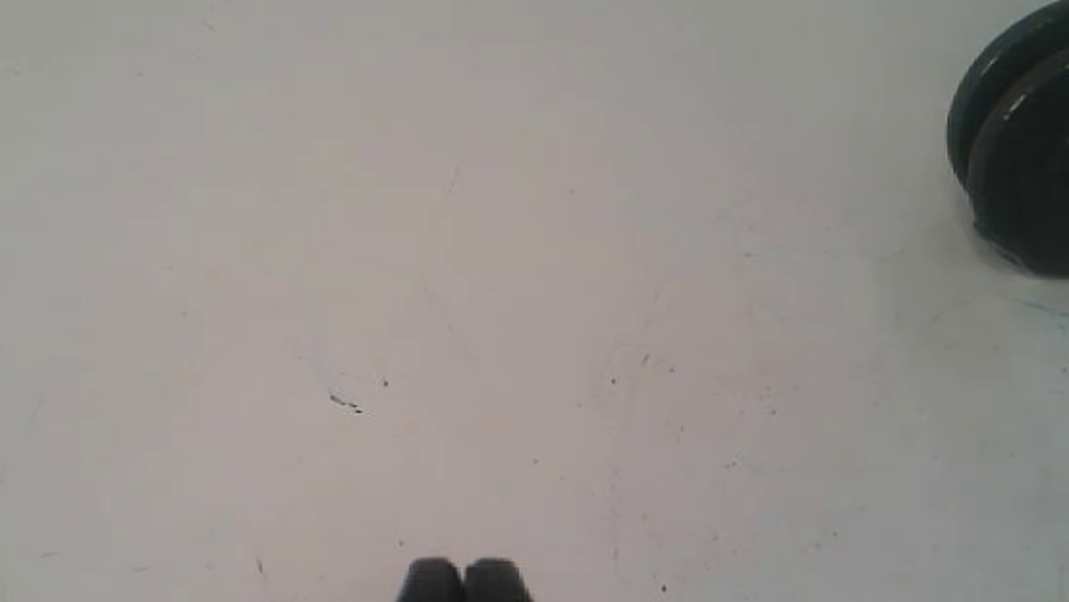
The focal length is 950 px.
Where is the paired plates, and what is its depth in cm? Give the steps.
Location: (1017, 137)
Edges: (1007, 29), (1007, 257)
Size in pixels = 257 - 29 = 228 px
Physical size ≈ 8.7 cm
Distance = focal length · physical size / size in pixels = 950 · 8.7 / 228 = 36.2 cm
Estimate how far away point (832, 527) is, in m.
0.289
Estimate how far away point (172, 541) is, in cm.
28.3
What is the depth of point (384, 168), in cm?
44.0
